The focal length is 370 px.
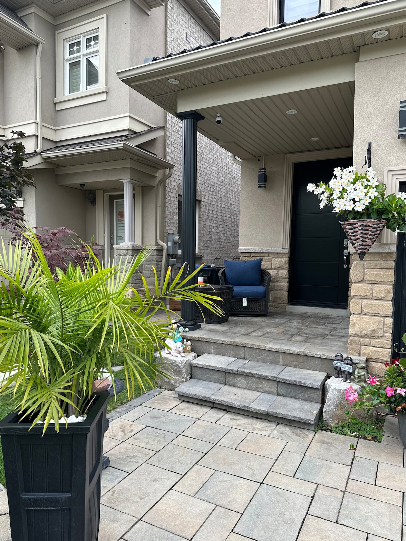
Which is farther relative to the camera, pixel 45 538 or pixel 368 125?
pixel 368 125

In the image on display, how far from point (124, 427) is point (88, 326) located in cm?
168

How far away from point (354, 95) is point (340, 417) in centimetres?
289

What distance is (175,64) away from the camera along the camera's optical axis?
11.6 feet

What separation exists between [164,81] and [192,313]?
7.97 feet

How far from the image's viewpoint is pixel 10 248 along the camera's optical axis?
5.48ft

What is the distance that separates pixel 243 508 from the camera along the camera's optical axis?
191cm

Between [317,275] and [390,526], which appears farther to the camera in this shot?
[317,275]

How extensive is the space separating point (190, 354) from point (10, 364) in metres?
2.53

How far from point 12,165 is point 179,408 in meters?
2.54

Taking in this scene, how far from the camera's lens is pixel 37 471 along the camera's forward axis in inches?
52.3

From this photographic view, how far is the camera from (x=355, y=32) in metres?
2.90

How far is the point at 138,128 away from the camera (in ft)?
21.5

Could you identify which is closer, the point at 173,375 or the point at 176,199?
the point at 173,375

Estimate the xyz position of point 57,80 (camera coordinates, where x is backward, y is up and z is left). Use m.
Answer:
(-6.96, 3.53, 2.70)

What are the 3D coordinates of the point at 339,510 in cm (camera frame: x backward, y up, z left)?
(-190, -123, -69)

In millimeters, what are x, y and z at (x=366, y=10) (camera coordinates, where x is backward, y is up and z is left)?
(-2769, 1915, -1203)

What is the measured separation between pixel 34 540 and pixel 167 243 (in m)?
5.97

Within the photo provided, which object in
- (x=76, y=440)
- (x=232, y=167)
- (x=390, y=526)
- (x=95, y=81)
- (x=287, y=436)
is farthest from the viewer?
(x=232, y=167)

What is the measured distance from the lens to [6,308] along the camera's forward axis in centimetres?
128

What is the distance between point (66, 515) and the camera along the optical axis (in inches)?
53.1

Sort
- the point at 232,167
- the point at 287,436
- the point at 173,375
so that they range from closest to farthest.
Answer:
1. the point at 287,436
2. the point at 173,375
3. the point at 232,167

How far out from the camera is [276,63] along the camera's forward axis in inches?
134
